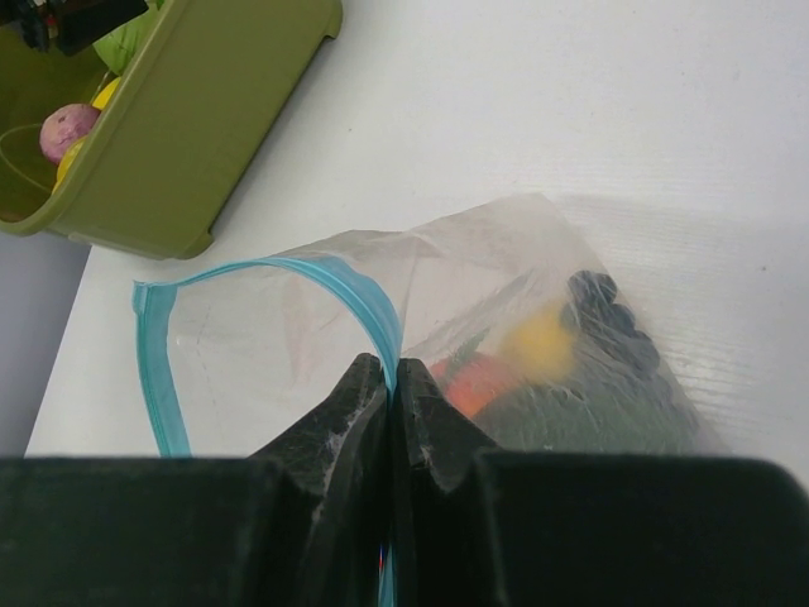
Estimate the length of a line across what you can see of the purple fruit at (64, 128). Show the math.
True size ≈ 6.7 cm
Opposite edges: (43, 151), (87, 105)
Size in pixels = √((87 - 43)² + (151 - 105)²) = 64 px
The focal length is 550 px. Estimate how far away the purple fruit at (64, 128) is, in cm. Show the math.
Depth = focal length · true size / size in pixels = 550 · 6.7 / 64 = 57.6 cm
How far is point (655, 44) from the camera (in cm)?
38.6
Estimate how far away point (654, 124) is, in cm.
37.3
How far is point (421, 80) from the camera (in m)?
0.482
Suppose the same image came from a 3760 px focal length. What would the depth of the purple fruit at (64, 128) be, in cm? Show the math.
Depth = focal length · true size / size in pixels = 3760 · 6.7 / 64 = 393.6 cm
